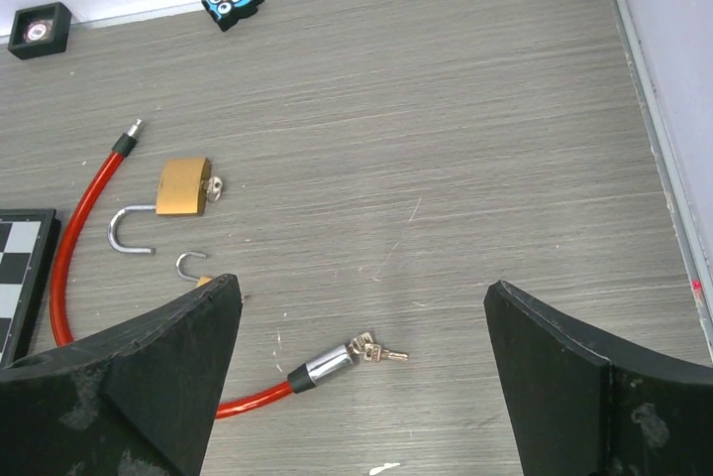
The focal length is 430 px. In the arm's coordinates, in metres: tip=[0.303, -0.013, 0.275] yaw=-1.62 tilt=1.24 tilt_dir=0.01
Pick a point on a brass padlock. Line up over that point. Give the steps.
Brass padlock: pixel (188, 187)
Spot straight below the gripper: (412, 356)
Offset right in the image ≈ -0.238 m
Offset up in the image ≈ 0.176 m
Image right, in the arm's axes = (cos(yaw), sin(yaw)) = (cos(-1.62), sin(-1.62)) = (-0.049, -0.999)
Image up, in the arm's axes = (-sin(yaw), cos(yaw)) = (0.999, -0.049)
Move = offset right * image right + offset up * image up = -0.238 * (-0.049, -0.999) + 0.176 * (0.999, -0.049) = (0.187, 0.229) m
Target = tip + move = (0.303, -0.013) + (0.187, 0.229) = (0.490, 0.216) m
Length of the move = sqrt(0.187^2 + 0.229^2) = 0.296 m
Lined up already (within 0.02 m)? 0.296 >= 0.02, so no
